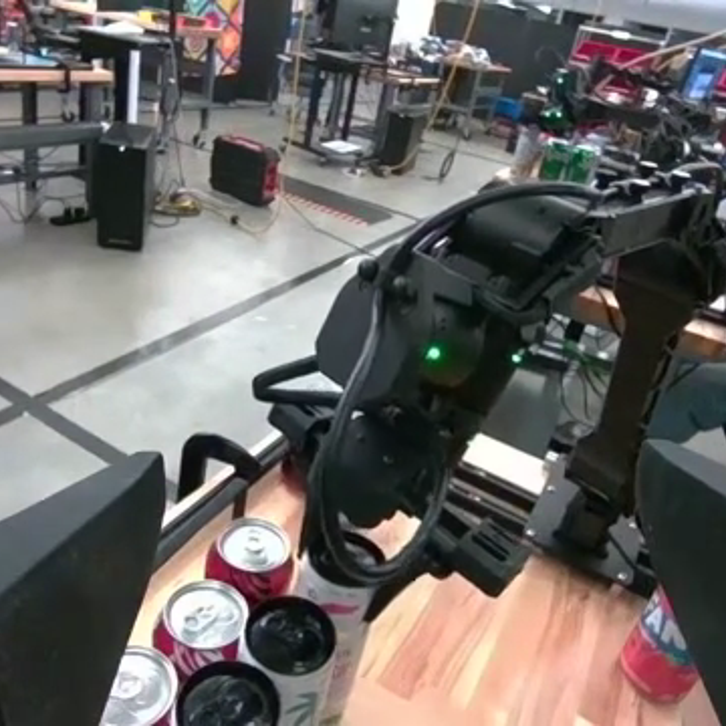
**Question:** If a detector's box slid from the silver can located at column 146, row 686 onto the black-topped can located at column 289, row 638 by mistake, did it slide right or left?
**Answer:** Right

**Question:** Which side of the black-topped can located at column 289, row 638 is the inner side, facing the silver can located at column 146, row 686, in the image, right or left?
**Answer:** Left

